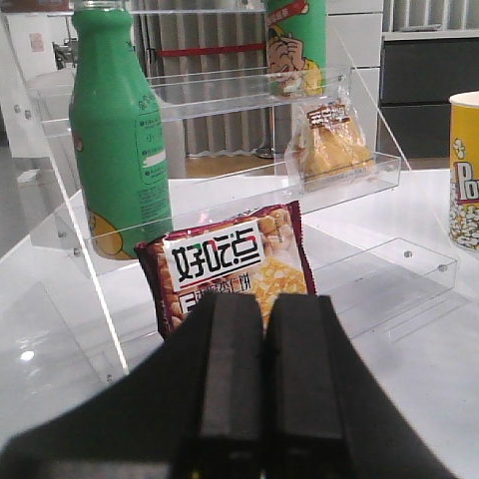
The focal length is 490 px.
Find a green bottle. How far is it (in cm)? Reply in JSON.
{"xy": [117, 139], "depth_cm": 34.9}
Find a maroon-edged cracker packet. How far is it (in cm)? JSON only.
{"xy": [233, 264], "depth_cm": 37.3}
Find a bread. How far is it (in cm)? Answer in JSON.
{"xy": [332, 145], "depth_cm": 49.4}
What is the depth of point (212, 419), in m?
0.074
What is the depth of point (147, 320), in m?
0.486
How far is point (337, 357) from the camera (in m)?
0.089
